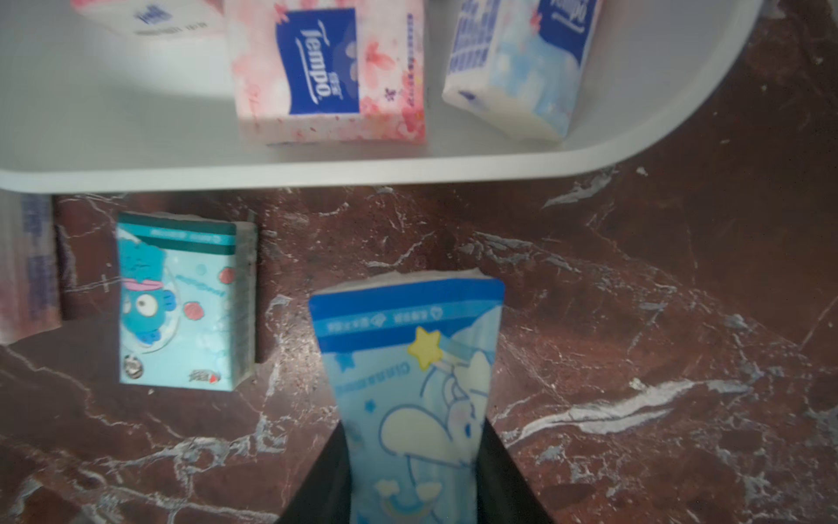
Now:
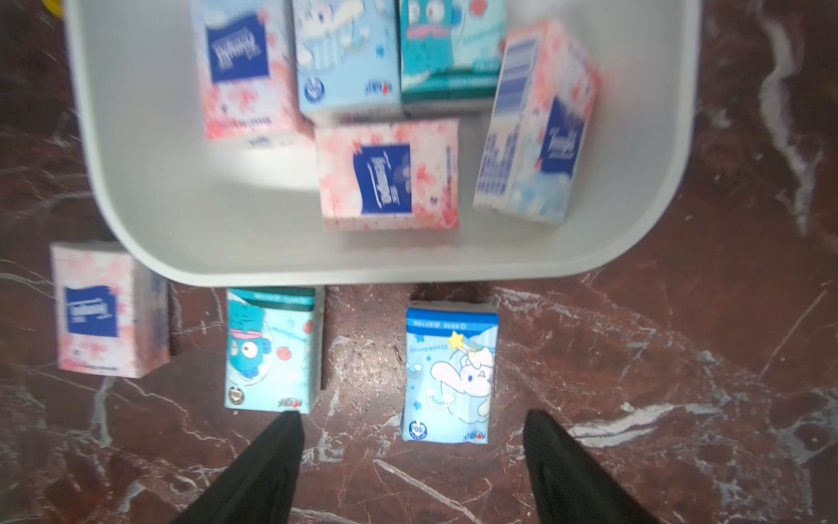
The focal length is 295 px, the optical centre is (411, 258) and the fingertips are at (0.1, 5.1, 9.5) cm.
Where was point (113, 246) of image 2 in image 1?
out of view
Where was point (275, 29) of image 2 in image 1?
out of view
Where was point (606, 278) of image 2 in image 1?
[617, 221]
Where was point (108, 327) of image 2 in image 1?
out of view
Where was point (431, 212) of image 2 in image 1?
[386, 111]
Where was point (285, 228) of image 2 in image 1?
[199, 148]
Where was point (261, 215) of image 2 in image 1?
[169, 131]
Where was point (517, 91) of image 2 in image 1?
out of view
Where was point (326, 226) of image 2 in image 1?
[243, 133]
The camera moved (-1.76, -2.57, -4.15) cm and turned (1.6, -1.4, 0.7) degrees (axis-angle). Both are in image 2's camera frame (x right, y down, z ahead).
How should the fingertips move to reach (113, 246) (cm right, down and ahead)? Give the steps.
Match in image 1: out of view, so can't triangulate
Estimated depth ≈ 18.2 cm
Right of the camera = (x − centre x) × depth / focal length = (113 − 411) × 18.2 / 295 = -18.4 cm
Down from the camera = (y − centre y) × depth / focal length = (246 − 258) × 18.2 / 295 = -0.7 cm
Offset = (right, down, depth) − fingertips = (-18.4, -0.7, 18.2) − (0.1, 5.1, 9.5) = (-18.5, -5.8, 8.7) cm
Between the fingers? no
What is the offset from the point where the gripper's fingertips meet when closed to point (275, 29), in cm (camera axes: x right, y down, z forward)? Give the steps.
Match in image 1: out of view, so can't triangulate
Estimated depth ≈ 14.8 cm
Right of the camera ≈ -6.9 cm
Down from the camera ≈ -10.7 cm
Offset = (right, down, depth) − fingertips = (-6.9, -10.7, 14.8) − (0.1, 5.1, 9.5) = (-7.0, -15.8, 5.3) cm
Between the fingers? no
